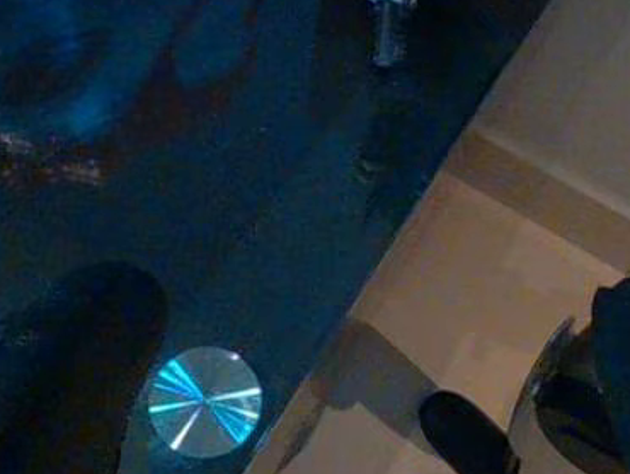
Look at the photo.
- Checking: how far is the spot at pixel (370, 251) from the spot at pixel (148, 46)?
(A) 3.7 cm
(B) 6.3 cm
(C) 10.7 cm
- (C)
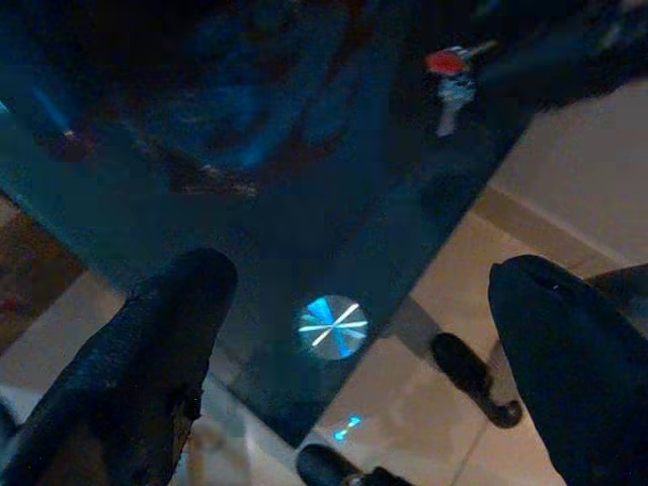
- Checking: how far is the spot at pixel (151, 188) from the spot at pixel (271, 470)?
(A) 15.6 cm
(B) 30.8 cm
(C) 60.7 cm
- (C)
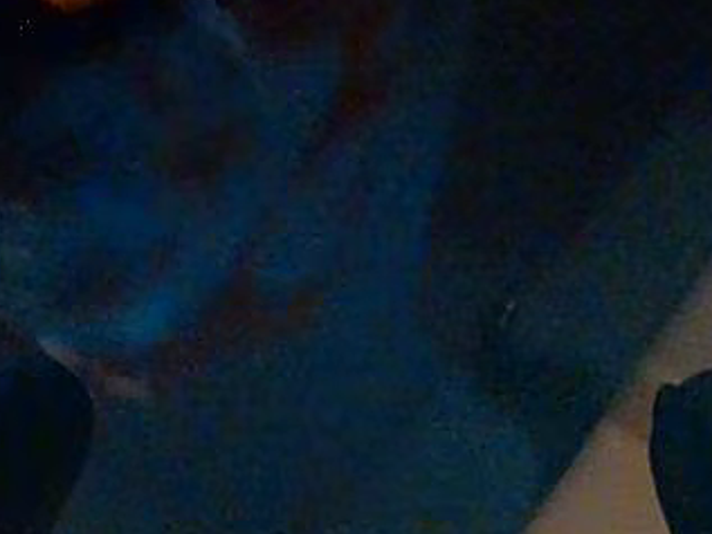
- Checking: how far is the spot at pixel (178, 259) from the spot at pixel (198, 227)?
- 1.3 cm
